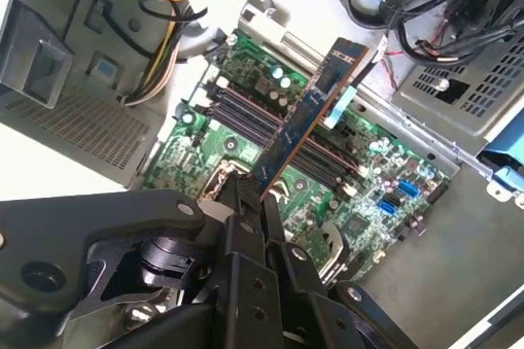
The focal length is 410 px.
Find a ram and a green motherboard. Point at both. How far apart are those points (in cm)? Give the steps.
Ram: pixel (313, 111), depth ≈ 14.5 cm
Green motherboard: pixel (372, 194), depth ≈ 38.3 cm
Gap in the image plane ≈ 10.1 cm
Depth gap = 38.3 − 14.5 = 23.8 cm
Straight-line distance = √(gap in the image plane² + depth gap²) = √(10.1² + 23.8²) = 25.9 cm
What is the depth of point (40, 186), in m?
0.22
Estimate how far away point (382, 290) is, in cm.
39.8
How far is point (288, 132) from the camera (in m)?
0.15
